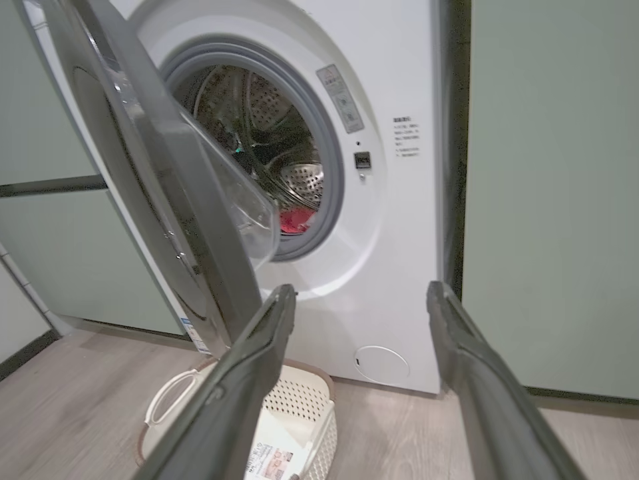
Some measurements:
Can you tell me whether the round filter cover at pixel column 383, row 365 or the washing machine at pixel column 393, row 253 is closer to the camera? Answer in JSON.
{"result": "washing machine"}
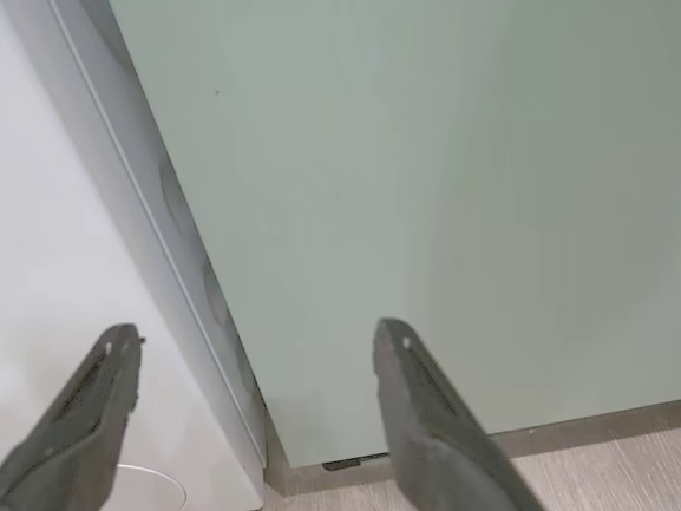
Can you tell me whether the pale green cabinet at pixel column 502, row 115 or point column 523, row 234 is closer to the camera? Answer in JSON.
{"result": "pale green cabinet at pixel column 502, row 115"}
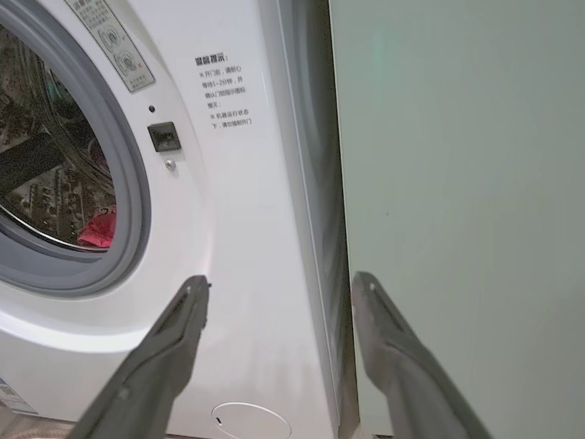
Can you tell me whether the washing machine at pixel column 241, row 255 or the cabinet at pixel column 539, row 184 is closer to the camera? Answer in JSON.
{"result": "cabinet"}
